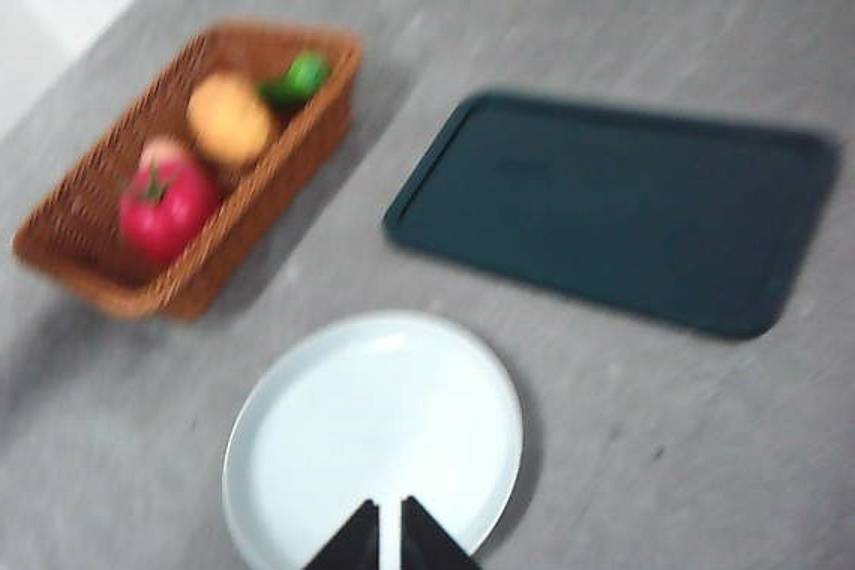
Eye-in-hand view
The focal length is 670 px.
<question>Depth to the plate @ 372,435, please. No need to be exact. Spell it out.</question>
<answer>Four hundred twenty millimetres</answer>
<question>sideways move needed to align with the plate @ 372,435? No need to be exact. Spell it out.</question>
<answer>Left nine millimetres</answer>
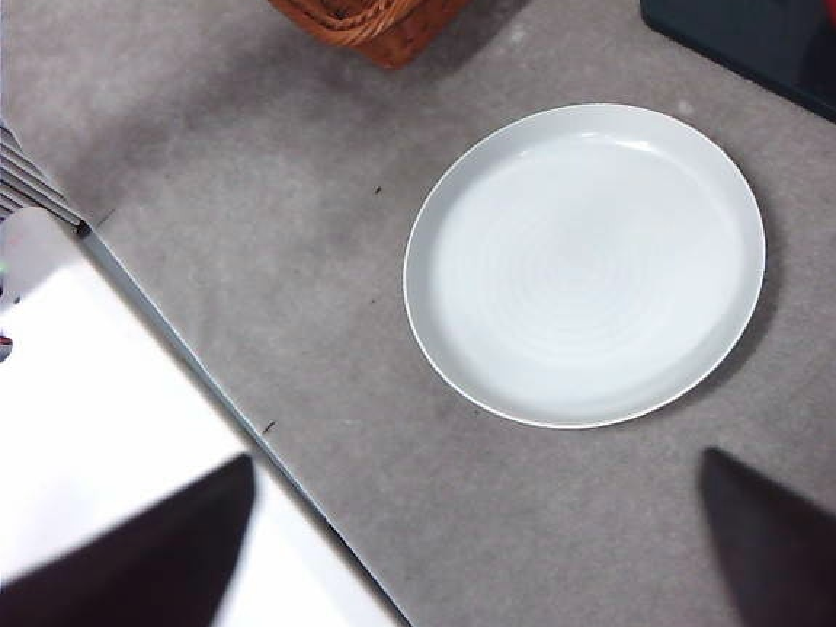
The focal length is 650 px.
<question>Depth to the plate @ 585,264, please. No need to be exact. Spell it out.</question>
<answer>Three hundred fifty-one millimetres</answer>
<question>sideways move needed to align with the plate? No need to be exact. Spell it out.</question>
<answer>Right fifty-eight millimetres</answer>
